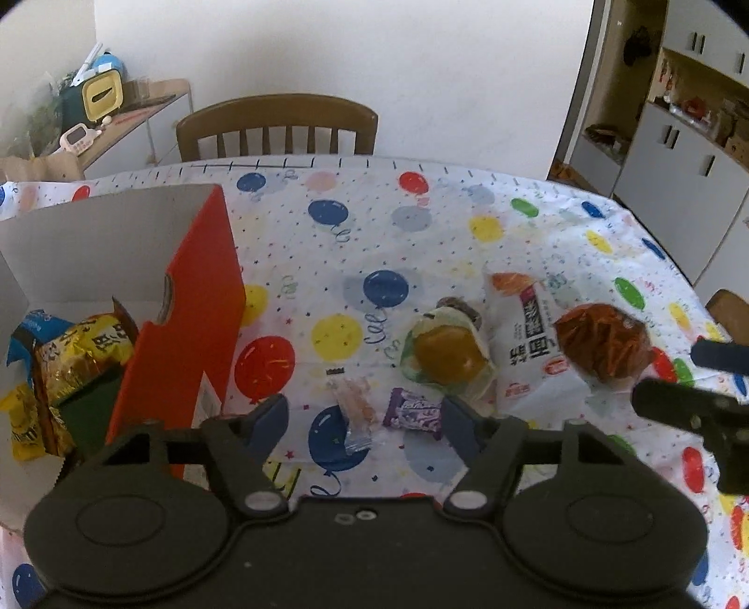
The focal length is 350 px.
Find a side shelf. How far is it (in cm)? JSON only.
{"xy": [127, 118], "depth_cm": 59.5}
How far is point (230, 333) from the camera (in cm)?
22.9
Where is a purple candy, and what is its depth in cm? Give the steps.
Position in the image: (414, 413)
Edges: (411, 430), (419, 394)
Apparent size = √((419 − 411)² + (430 − 394)²) = 37 px
Physical size ≈ 2.4 cm
Distance = focal length × physical size ÷ apparent size = 350 × 2.4 ÷ 37 = 22.7 cm
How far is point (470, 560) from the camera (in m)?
0.043
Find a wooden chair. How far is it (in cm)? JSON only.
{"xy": [279, 120], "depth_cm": 65.0}
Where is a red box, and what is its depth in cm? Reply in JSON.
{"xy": [188, 319], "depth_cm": 15.7}
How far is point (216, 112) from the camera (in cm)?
59.6
